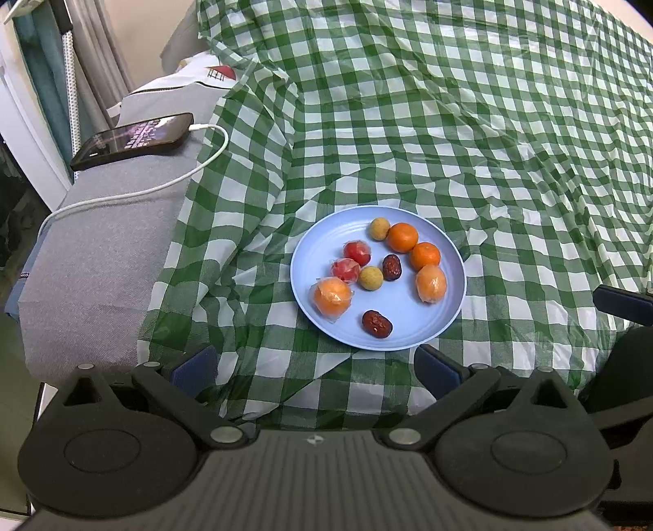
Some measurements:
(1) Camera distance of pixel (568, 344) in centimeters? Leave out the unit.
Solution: 26.6
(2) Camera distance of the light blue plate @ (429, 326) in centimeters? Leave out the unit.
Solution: 30.3
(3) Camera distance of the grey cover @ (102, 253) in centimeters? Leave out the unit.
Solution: 20.8
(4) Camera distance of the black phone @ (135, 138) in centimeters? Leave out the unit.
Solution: 28.3
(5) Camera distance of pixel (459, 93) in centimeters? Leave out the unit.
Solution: 49.9
